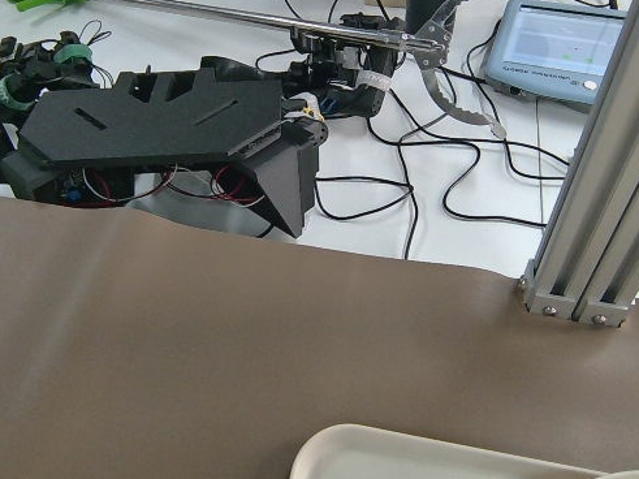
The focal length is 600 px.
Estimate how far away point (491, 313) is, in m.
0.427
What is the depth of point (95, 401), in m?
0.397
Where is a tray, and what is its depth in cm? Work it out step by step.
Position in the image: (350, 462)
Endpoints: (293, 463), (557, 463)
Size in pixels = 557 - 293 = 264 px
Real size ≈ 15.1 cm
Distance = focal length · real size / size in pixels = 600 · 15.1 / 264 = 34.3 cm
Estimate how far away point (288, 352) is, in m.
0.415
